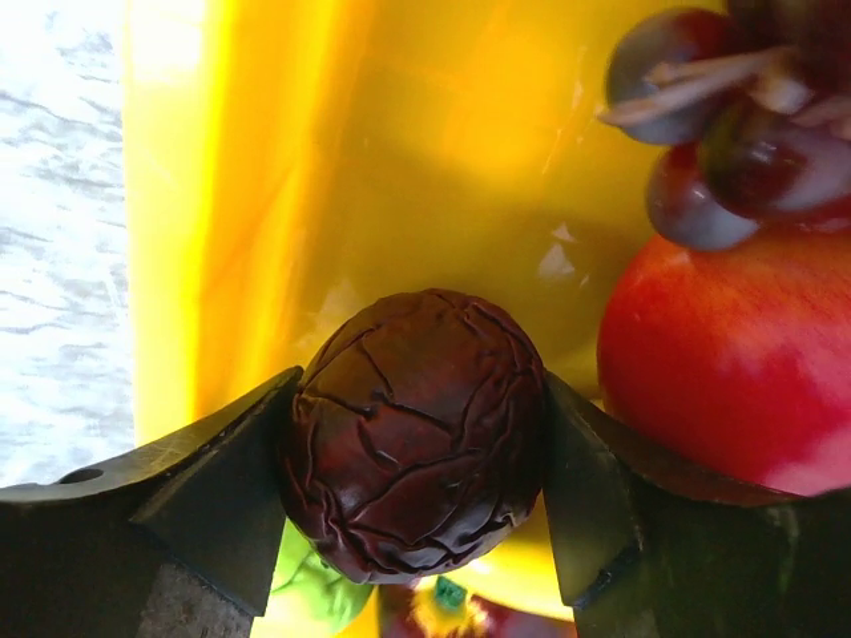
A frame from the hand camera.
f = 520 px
Input: distance gripper fingertips→the red fruit @ x=731, y=359? Use millimetres.
Output: ~81 millimetres
Input: How far apart are the jaw tips and the wrinkled dark maroon fruit @ x=412, y=465? Use millimetres.
Output: ~46 millimetres
